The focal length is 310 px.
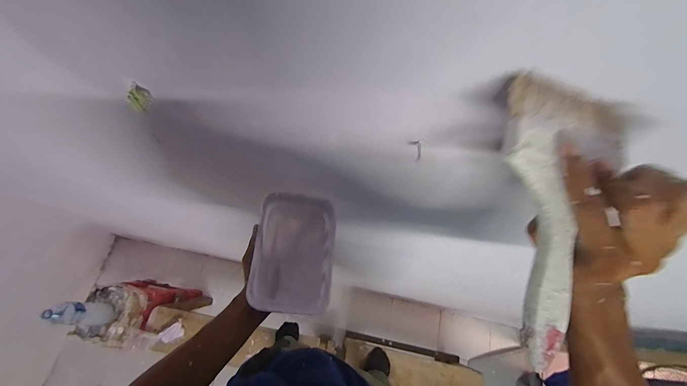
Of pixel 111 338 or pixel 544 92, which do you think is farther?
pixel 111 338

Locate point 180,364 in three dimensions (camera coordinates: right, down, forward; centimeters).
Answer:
(-21.7, 22.9, 41.7)

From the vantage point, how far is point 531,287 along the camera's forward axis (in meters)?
0.205

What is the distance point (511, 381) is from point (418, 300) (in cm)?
59.0

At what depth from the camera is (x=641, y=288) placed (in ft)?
3.423

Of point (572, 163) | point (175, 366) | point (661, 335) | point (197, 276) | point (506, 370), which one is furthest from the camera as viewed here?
point (197, 276)

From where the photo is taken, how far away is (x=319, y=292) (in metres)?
0.470

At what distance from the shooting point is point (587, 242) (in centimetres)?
20.8

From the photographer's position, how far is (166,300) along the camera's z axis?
4.822 ft

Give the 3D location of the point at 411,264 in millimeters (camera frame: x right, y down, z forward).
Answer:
(387, 407, 1784)

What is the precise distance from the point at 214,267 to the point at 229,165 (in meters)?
1.418

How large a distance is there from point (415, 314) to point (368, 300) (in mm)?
285

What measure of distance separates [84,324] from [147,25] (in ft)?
4.497

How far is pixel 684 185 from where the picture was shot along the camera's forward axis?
18.4cm

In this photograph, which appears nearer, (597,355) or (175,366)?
(597,355)

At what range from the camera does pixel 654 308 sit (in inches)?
39.67

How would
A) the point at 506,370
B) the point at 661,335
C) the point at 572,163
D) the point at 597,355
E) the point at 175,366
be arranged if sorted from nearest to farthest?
the point at 572,163 → the point at 597,355 → the point at 175,366 → the point at 661,335 → the point at 506,370

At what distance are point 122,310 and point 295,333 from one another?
0.736m

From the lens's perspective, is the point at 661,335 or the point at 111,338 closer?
the point at 661,335

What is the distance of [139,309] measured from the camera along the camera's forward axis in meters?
1.331

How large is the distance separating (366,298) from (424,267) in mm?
372

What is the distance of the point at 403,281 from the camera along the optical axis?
179.3 cm

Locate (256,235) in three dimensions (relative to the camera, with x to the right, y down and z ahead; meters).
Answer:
(-0.128, 0.062, 0.460)
